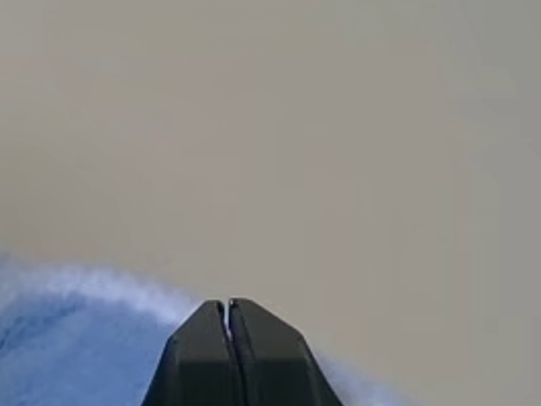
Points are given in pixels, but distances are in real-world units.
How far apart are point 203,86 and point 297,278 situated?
0.224 feet

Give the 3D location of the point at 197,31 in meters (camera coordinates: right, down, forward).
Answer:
(-0.022, -0.051, 0.246)

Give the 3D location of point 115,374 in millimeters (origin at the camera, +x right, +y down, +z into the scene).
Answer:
(-29, 32, 146)

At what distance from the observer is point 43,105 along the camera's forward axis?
225mm

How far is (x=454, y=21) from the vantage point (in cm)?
24.6

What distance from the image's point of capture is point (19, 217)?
0.655 ft

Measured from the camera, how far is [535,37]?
0.241 m

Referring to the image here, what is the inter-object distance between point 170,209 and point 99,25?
7.4 centimetres

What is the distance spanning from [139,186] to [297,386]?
116 mm

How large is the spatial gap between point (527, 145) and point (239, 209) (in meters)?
0.075

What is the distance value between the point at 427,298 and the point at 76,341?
8.4cm

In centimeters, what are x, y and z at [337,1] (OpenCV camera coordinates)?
(1.9, -6.0, 25.4)

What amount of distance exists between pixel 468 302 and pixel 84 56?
0.128 meters

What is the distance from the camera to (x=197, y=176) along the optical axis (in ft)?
0.695

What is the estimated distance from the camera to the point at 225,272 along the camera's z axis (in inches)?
7.63

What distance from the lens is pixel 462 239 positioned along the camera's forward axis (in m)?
0.202

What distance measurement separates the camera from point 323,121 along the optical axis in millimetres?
225

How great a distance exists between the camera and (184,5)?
253mm
